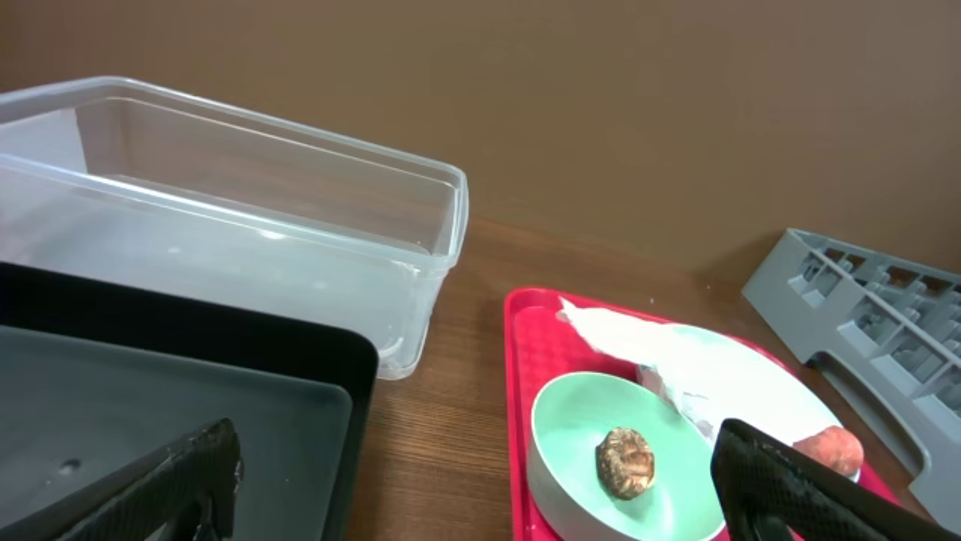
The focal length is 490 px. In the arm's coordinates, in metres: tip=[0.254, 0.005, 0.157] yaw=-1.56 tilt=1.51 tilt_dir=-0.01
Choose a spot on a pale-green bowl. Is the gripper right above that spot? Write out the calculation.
Pale-green bowl: pixel (589, 403)
Going straight down, the gripper lands: below the picture
Error right in the picture ≈ 0.118 m
Error up in the picture ≈ 0.177 m
Picture right, in the arm's axes = (cos(yaw), sin(yaw)) = (cos(-1.56), sin(-1.56)) = (0.011, -1.000)
Picture up, in the arm's axes = (-sin(yaw), cos(yaw)) = (1.000, 0.011)
Move = error right × picture right + error up × picture up = 0.118 × (0.011, -1.000) + 0.177 × (1.000, 0.011) = (0.178, -0.116) m
New position = tip + move = (0.254, 0.005) + (0.178, -0.116) = (0.432, -0.111) m
Length of the move = √(0.178² + (-0.116)²) = 0.212 m
Lined up (within 0.02 m)? 0.212 ≥ 0.02, so no
